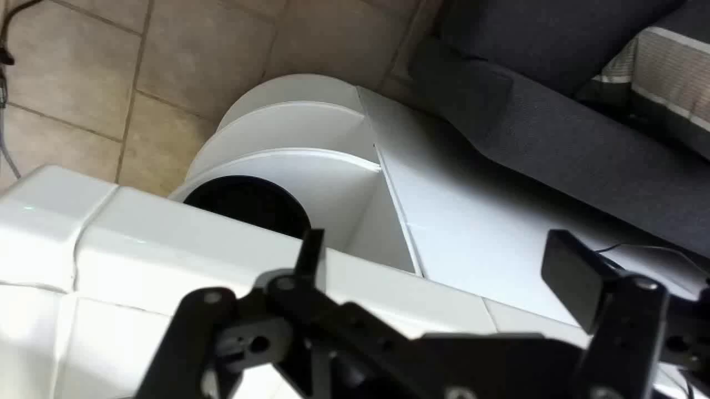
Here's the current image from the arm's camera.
- I'd like the distance from the camera to the desk located at 167,244. Use a full sentence.
- The desk located at 167,244 is at a depth of 264 millimeters.
- Looking at this photo, what's the depth of the spot at 211,17? Use a full sentence.
- From the lens, the spot at 211,17 is about 1025 millimeters away.
- Quick one: the spot at 668,315 or the spot at 598,363, which is farther out from the camera? Use a full sentence.
- From the camera's viewpoint, the farther of the spot at 598,363 and the spot at 668,315 is the spot at 668,315.
- How far is the spot at 239,44 from me, looking through this camera? Use a full sentence.
- The image puts the spot at 239,44 at a depth of 1059 millimeters.
- How far away from the viewer does the spot at 364,112 sit? Use a full sentence.
- The image puts the spot at 364,112 at a depth of 841 millimeters.
- Looking at this photo, what's the depth of the spot at 582,320? Use a full sentence.
- The spot at 582,320 lies at roughly 134 millimeters from the camera.
